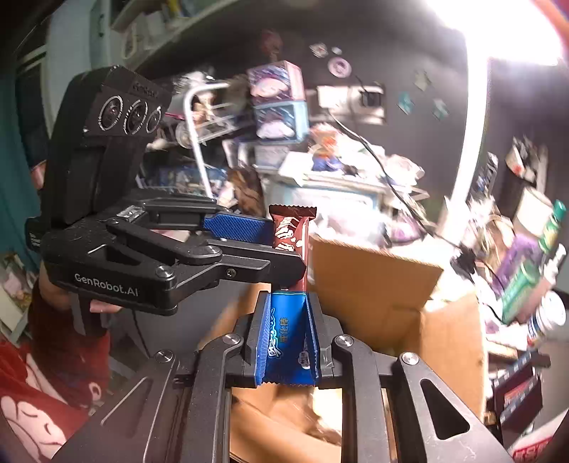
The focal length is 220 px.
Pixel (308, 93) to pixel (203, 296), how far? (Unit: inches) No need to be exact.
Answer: 21 inches
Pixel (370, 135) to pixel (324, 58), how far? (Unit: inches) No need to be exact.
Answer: 9 inches
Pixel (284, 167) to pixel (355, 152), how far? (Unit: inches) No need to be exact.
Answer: 7 inches
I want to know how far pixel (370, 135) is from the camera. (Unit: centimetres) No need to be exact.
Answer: 46 centimetres
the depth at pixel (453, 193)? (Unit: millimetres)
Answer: 305 millimetres
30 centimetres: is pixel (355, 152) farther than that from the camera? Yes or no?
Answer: yes
